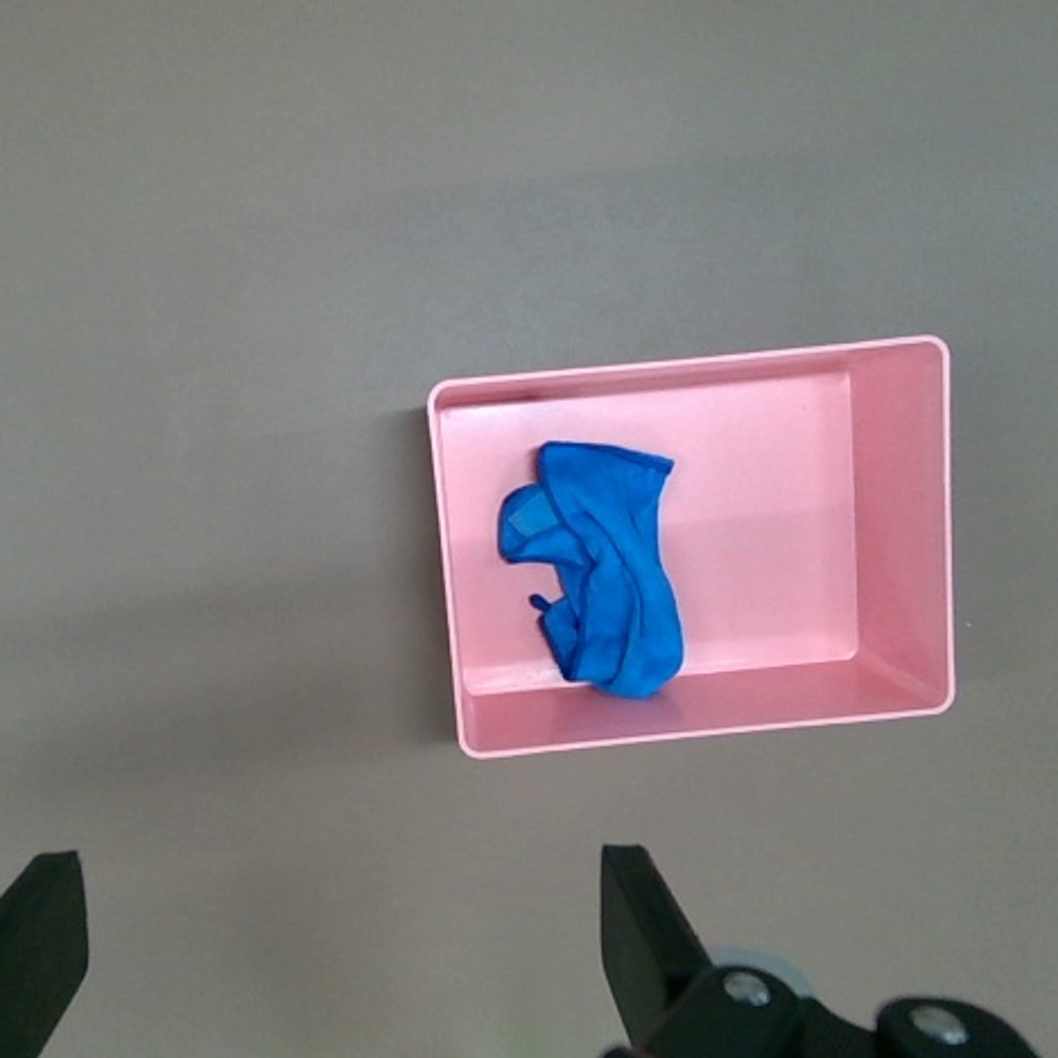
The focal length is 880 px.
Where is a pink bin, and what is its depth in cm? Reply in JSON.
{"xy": [905, 532], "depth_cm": 58.1}
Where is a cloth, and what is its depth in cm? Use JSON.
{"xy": [600, 568], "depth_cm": 61.4}
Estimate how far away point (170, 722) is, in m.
0.66
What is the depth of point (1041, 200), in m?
0.61
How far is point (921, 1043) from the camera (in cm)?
9.3
